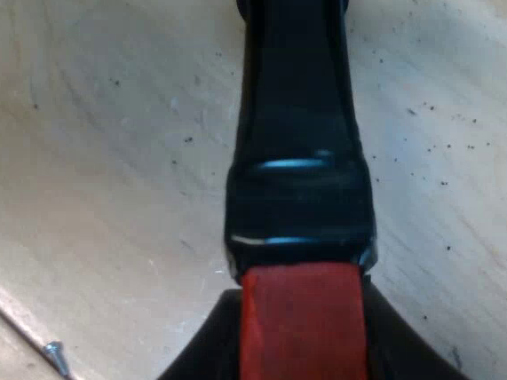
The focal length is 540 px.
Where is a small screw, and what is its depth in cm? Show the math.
Location: (52, 350)
Endpoints: (49, 342), (68, 368)
Span in pixels = √((68 − 49)² + (368 − 342)²) = 32 px
Real span ≈ 1.2 cm
Distance = focal length × real span ÷ span in pixels = 540 × 1.2 ÷ 32 = 20.2 cm
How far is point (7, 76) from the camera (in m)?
0.245
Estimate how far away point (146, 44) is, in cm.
25.5
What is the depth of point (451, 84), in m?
0.259
